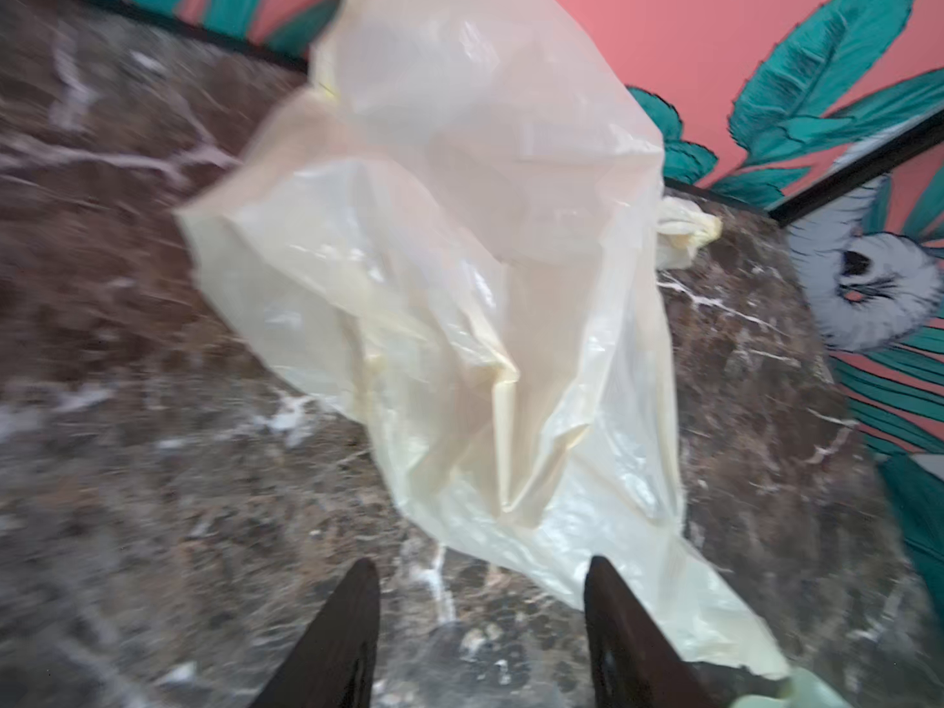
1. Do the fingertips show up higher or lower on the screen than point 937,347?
lower
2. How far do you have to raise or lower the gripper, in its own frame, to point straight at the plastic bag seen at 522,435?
4 centimeters down
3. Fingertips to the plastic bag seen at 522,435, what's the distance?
11 centimeters
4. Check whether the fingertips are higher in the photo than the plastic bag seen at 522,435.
no
